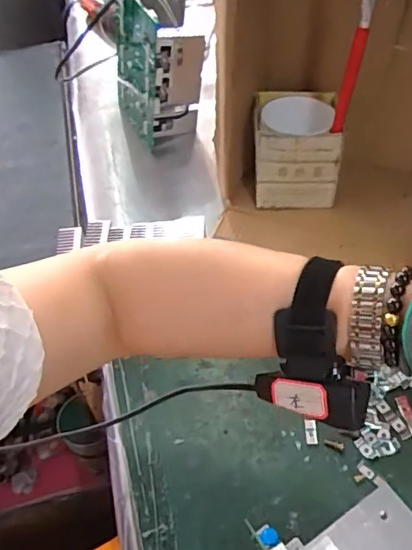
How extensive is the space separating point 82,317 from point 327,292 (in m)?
0.161

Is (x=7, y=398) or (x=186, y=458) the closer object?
(x=7, y=398)

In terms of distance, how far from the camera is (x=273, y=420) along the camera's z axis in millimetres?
507

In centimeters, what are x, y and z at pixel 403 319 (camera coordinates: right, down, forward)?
(10.5, 2.4, 27.4)

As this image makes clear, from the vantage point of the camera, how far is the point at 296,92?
70.2cm

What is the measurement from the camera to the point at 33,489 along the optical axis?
34.66 inches

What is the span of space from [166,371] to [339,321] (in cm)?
29.4

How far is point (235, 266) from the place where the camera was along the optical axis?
0.321 metres

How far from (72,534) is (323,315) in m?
0.788

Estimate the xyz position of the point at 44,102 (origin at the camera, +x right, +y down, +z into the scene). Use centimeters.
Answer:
(-28.3, -30.2, 95.6)

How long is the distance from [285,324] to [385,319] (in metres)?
0.057

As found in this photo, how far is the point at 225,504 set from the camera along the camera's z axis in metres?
0.462

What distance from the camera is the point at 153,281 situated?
13.37 inches

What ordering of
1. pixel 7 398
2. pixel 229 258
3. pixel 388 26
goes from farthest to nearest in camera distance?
pixel 388 26
pixel 229 258
pixel 7 398

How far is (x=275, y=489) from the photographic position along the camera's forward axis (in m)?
0.468

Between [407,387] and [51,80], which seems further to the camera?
[51,80]

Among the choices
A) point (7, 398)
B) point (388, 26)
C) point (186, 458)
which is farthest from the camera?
point (388, 26)

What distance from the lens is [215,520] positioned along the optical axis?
452 millimetres

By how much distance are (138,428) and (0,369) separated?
10.28 inches

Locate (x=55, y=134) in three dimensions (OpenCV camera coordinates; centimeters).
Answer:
(-24.9, -23.3, 90.3)

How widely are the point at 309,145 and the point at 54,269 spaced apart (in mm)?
400

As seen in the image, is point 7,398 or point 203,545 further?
point 203,545

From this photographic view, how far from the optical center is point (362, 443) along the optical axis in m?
0.484
